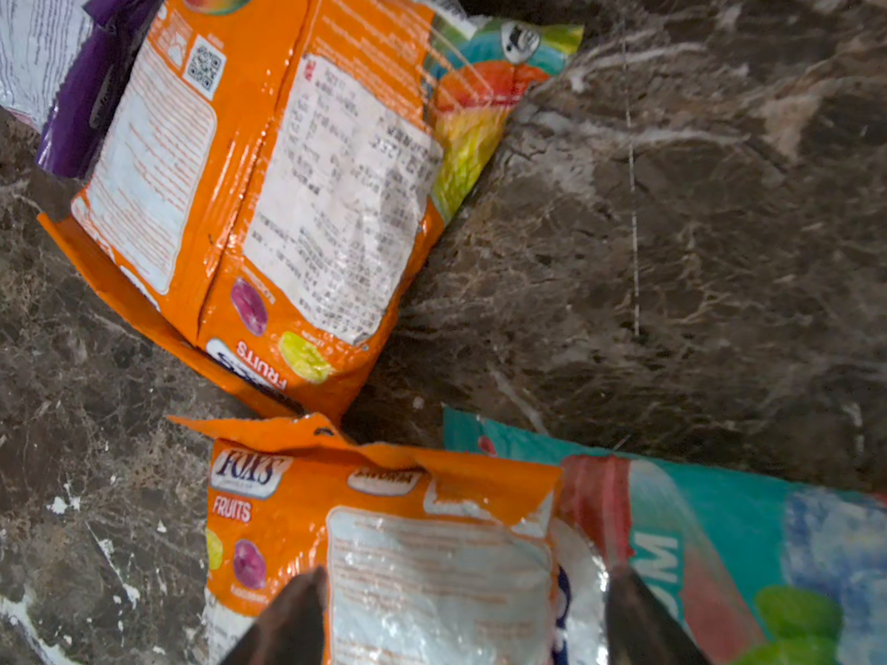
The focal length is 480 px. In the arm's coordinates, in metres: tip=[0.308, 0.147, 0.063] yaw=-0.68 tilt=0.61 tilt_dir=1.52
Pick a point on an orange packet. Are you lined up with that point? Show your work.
Orange packet: at (423, 528)
Going straight down, the gripper lands at: (479, 568)
Gap right in the picture ≈ -0.013 m
Gap up in the picture ≈ 0.007 m
Picture right, in the arm's axes = (cos(yaw), sin(yaw)) = (cos(-0.68), sin(-0.68)) = (0.778, -0.629)
Picture up, in the arm's axes = (-sin(yaw), cos(yaw)) = (0.629, 0.778)
Move = gap right · picture right + gap up · picture up = -0.013 · (0.778, -0.629) + 0.007 · (0.629, 0.778) = (-0.006, 0.014) m
Goal = tip + move = (0.308, 0.147) + (-0.006, 0.014) = (0.302, 0.161) m
Length of the move = √((-0.006)² + 0.014²) = 0.015 m
Lined up (within 0.02 m)? 0.015 < 0.02, so yes
